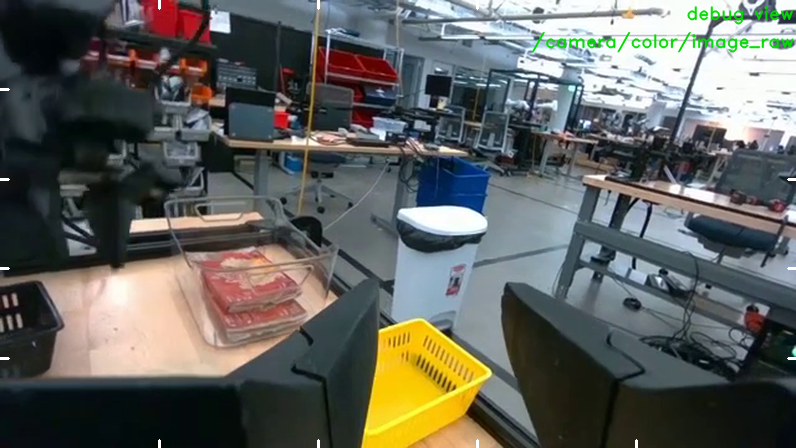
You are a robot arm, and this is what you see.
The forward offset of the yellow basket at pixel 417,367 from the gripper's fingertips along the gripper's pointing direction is 28.3 cm.
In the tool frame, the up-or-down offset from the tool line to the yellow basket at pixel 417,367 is 26.2 cm down.
